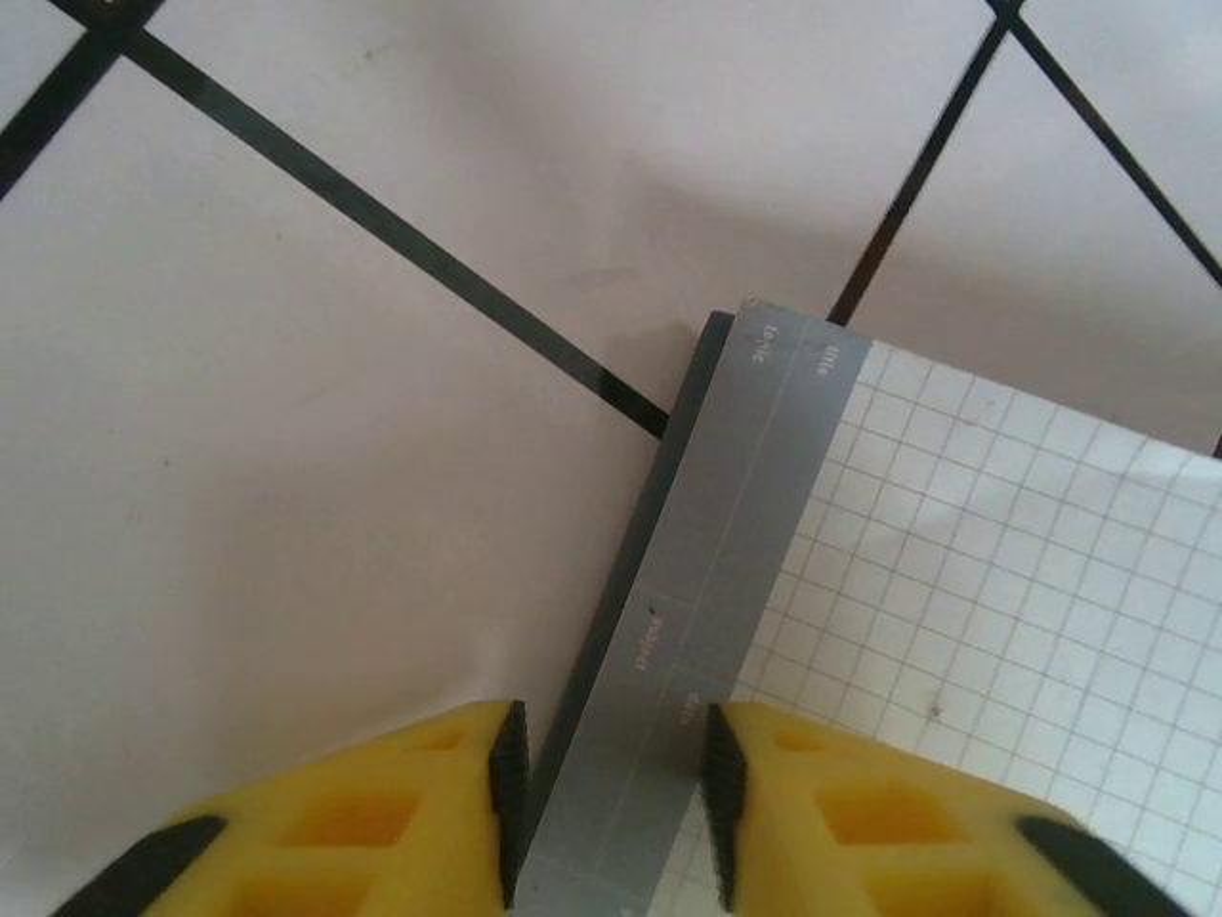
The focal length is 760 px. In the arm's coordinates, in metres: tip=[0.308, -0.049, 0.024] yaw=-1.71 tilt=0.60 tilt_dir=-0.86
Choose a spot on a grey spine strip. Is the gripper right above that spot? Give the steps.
Grey spine strip: at (755, 516)
Going straight down, the gripper lands at: (607, 728)
Offset right in the image ≈ 0.017 m
Offset up in the image ≈ 0.028 m
Image right, in the arm's axes = (cos(yaw), sin(yaw)) = (cos(-1.71), sin(-1.71)) = (-0.139, -0.990)
Image up, in the arm's axes = (-sin(yaw), cos(yaw)) = (0.990, -0.139)
Move = offset right * image right + offset up * image up = 0.017 * (-0.139, -0.990) + 0.028 * (0.990, -0.139) = (0.025, -0.021) m
Goal = tip + move = (0.308, -0.049) + (0.025, -0.021) = (0.333, -0.070) m
Length of the move = sqrt(0.025^2 + (-0.021)^2) = 0.033 m
Lined up (within 0.02 m)? 0.033 >= 0.02, so no
